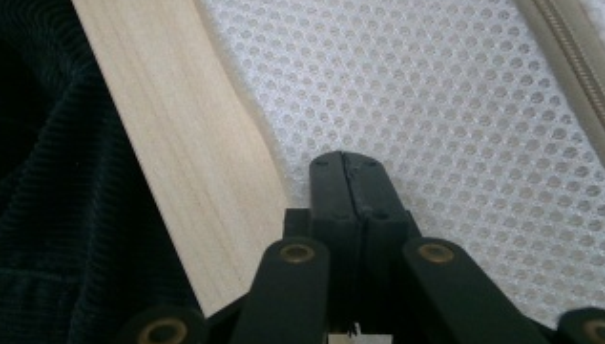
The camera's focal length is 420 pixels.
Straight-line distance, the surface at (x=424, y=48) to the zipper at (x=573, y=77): 0.038 m.
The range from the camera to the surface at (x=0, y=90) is 0.159 m.
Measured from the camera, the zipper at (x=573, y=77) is 0.103 m away.
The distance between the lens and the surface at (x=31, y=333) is 0.145 m.
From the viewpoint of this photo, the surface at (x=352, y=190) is 0.081 m away.
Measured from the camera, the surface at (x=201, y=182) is 0.118 m away.
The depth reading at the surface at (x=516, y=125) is 0.105 m.
